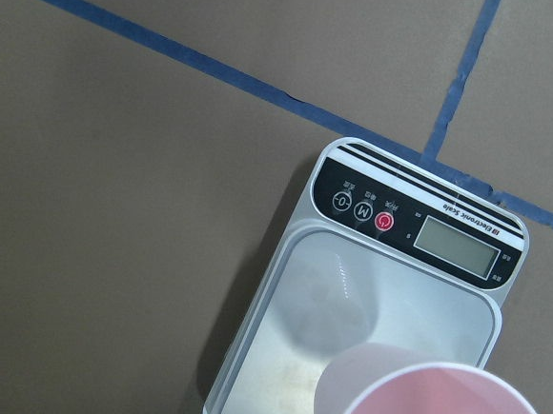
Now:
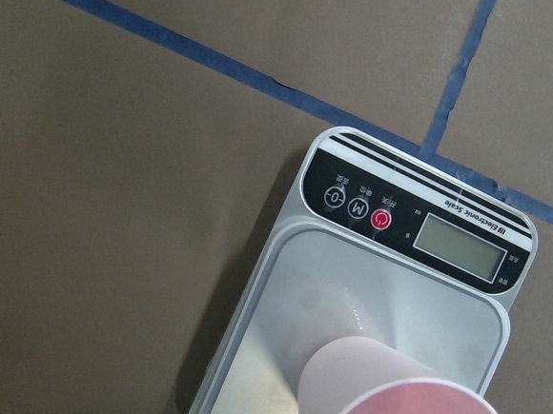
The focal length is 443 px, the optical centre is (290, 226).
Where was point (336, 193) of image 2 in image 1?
[343, 198]
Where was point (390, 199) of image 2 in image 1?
[392, 203]
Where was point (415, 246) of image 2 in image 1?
[415, 245]
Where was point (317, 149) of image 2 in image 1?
[326, 158]
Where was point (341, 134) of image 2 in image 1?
[348, 144]
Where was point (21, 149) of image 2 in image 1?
[61, 158]
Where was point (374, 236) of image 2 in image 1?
[377, 236]
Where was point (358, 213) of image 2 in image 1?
[363, 216]
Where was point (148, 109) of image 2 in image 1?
[173, 122]
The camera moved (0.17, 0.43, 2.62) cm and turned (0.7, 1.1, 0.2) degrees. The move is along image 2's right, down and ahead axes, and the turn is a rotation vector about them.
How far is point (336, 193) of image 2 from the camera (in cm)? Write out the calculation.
In image 1: (343, 198)
Lens distortion: small
Corrected for the turn = (343, 198) rotated by (-0.7, -1.1, -0.2) degrees = (334, 203)
Disparity in y = 203 - 193 = 10 px
Pixels from centre = 203 - 226 = -23 px
Depth = (focal length × move down - pixels from centre × move ahead) / disparity = (443 × 0.43 - (-23) × 2.62) / 10 = (190.49 - (-60.26)) / 10 = 250.75 / 10 = 25.1 cm
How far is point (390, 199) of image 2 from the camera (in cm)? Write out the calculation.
In image 1: (392, 203)
Lens distortion: small
Corrected for the turn = (392, 203) rotated by (-0.7, -1.1, -0.2) degrees = (383, 208)
Disparity in y = 208 - 199 = 9 px, too small to triangulate
Estimated depth ≈ 24.9 cm
